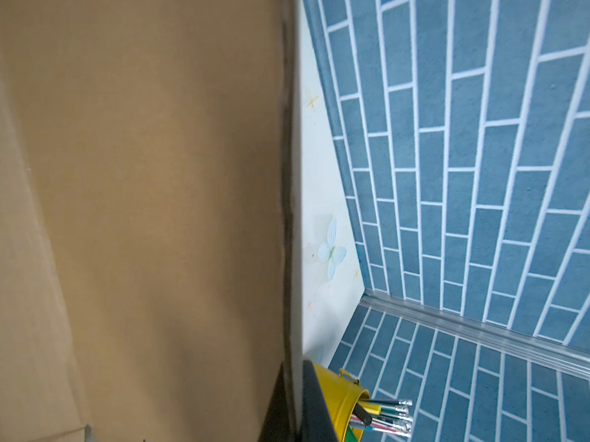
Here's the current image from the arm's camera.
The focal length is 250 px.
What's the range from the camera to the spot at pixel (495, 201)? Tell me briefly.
The camera sees the spot at pixel (495, 201) at a depth of 0.392 metres.
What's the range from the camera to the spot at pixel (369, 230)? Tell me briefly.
The camera sees the spot at pixel (369, 230) at a depth of 0.572 metres.
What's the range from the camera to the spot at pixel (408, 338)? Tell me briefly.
The camera sees the spot at pixel (408, 338) at a depth of 0.599 metres.
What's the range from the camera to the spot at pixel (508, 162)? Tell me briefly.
The camera sees the spot at pixel (508, 162) at a depth of 0.355 metres.
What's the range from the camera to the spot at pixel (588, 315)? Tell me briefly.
The camera sees the spot at pixel (588, 315) at a depth of 0.415 metres.
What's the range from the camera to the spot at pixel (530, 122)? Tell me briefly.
The camera sees the spot at pixel (530, 122) at a depth of 0.319 metres.
